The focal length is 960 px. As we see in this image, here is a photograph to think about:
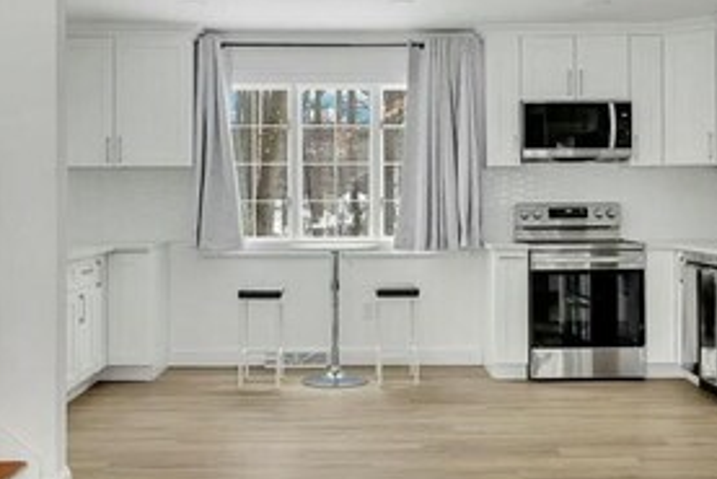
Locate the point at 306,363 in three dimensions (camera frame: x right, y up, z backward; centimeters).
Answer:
(-37, -88, -690)

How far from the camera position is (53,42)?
12.0 ft

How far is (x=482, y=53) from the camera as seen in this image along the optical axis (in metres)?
6.77

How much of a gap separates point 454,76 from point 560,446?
9.87ft

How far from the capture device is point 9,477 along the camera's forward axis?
11.7 feet

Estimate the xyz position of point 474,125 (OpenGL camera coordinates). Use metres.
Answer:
(0.84, 0.82, -6.82)

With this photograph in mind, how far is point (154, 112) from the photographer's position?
666 centimetres

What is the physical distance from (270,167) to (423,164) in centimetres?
116

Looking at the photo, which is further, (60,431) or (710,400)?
(710,400)

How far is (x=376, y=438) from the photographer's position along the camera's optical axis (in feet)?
16.1

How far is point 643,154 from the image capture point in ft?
22.0

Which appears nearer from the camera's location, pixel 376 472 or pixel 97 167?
pixel 376 472

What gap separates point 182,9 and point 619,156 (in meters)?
3.15

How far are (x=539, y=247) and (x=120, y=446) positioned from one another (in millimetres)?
3093

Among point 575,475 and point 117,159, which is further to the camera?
point 117,159

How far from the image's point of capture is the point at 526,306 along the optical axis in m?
6.50

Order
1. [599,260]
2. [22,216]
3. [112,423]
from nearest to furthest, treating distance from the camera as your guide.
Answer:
[22,216]
[112,423]
[599,260]

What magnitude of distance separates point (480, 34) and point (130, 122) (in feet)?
8.37

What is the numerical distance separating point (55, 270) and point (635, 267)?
410 cm

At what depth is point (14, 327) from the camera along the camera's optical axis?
12.2ft

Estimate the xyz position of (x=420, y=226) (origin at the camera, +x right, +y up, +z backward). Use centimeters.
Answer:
(44, 10, -681)

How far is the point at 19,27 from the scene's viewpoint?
3.68 m

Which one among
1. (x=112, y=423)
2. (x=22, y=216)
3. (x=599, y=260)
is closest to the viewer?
(x=22, y=216)
